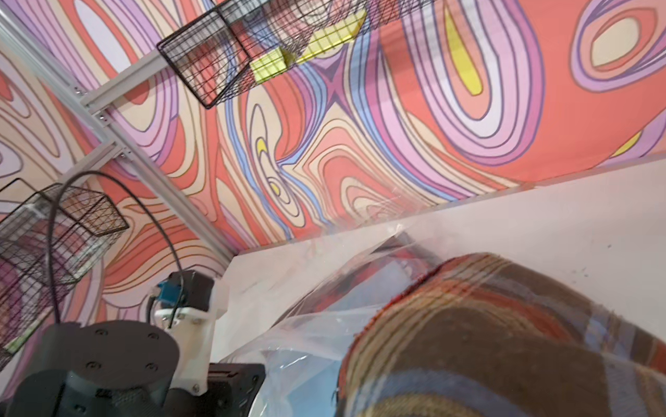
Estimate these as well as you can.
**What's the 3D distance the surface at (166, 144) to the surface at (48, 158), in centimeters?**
20.9

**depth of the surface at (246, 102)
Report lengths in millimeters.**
732

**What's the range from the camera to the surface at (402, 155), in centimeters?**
68.9

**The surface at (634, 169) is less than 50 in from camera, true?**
yes

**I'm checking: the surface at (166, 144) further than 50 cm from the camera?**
yes

